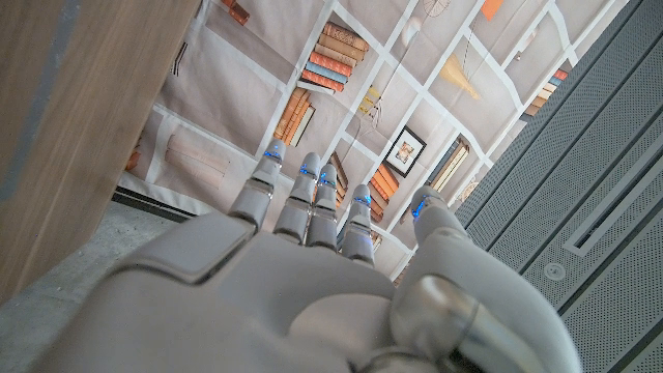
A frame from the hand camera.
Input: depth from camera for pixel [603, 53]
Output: 1.283 m.
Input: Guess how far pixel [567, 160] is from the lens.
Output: 1.205 m.
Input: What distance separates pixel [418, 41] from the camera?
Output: 0.555 m.
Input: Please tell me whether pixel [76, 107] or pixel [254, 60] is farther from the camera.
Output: Pixel [254, 60].
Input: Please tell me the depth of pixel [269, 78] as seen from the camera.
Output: 0.522 m.
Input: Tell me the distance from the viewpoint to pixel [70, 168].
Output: 0.346 m.
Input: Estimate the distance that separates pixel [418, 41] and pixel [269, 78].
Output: 0.362 m.
